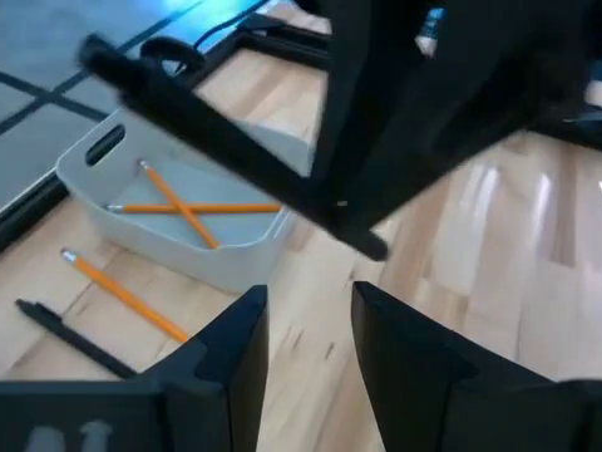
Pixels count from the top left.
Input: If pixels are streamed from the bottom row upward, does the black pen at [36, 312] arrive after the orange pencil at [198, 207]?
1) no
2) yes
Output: 1
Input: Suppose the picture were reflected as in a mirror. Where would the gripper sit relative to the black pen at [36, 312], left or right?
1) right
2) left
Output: 2
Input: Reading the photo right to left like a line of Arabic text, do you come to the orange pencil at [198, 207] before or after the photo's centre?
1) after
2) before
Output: 1
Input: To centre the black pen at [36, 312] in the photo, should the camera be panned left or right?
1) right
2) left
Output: 2
